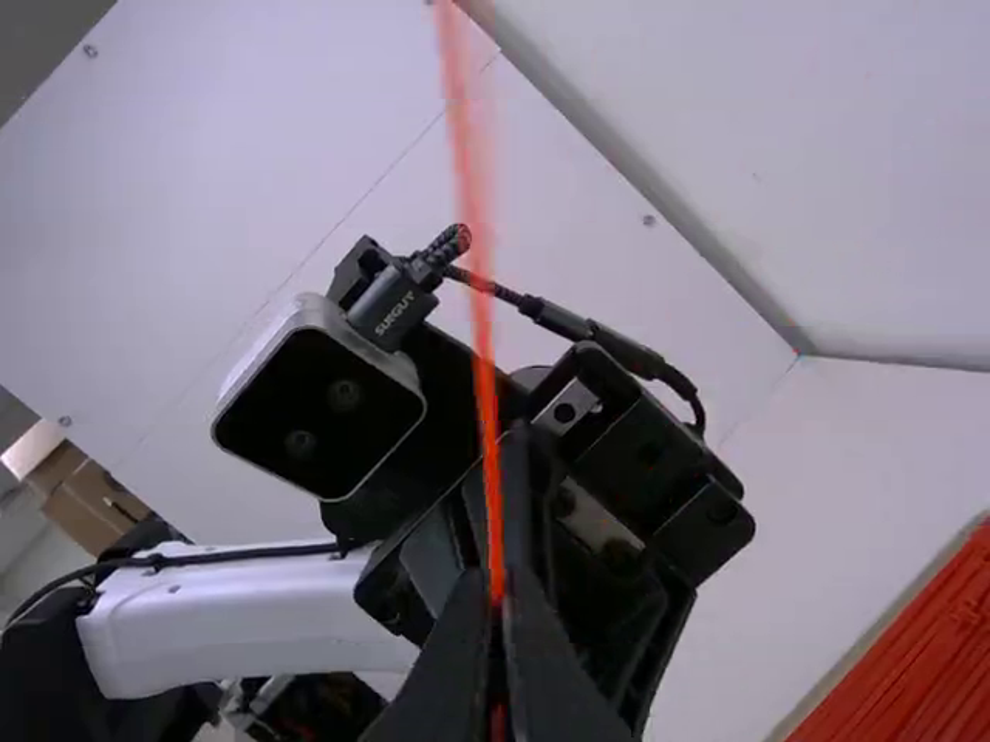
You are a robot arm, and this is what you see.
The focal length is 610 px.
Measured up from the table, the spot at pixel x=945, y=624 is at 0.0 cm.
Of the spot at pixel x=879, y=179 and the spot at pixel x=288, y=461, the spot at pixel x=879, y=179 is lower.
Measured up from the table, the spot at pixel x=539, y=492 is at 37.1 cm.
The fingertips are 37.8 cm off the table.
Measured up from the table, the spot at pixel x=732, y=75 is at 37.8 cm.
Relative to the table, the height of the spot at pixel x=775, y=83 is 34.7 cm.
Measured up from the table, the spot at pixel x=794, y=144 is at 28.7 cm.
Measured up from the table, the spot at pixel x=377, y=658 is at 33.4 cm.
